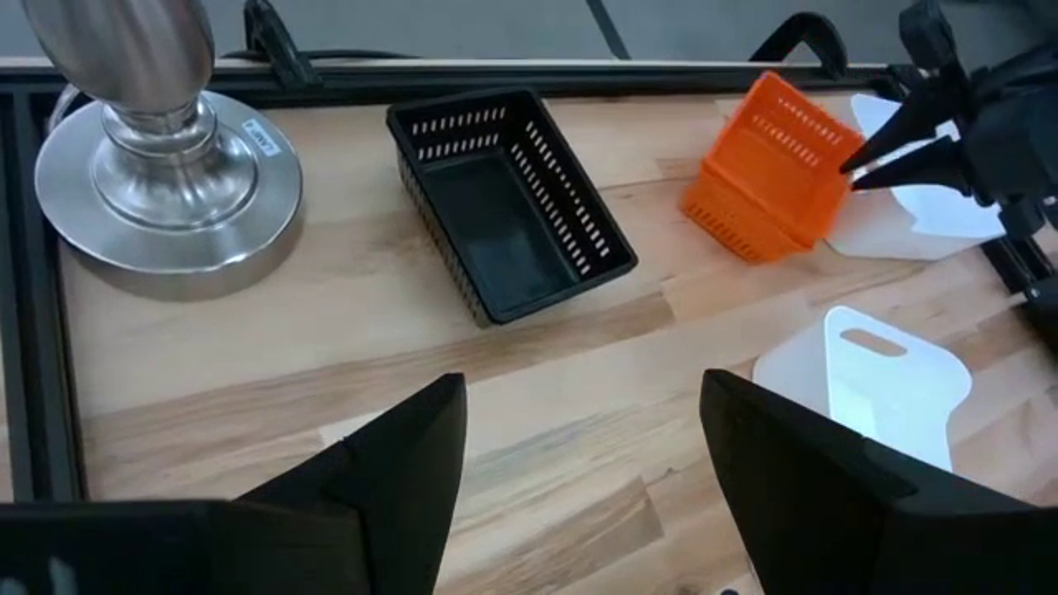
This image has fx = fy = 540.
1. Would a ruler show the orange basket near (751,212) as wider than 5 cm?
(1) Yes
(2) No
(1) Yes
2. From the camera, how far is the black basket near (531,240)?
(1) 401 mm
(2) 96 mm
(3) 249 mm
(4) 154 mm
(1) 401 mm
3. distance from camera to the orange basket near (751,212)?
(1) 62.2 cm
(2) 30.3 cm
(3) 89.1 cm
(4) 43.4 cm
(4) 43.4 cm
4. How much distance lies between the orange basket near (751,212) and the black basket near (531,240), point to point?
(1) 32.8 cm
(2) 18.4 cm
(2) 18.4 cm
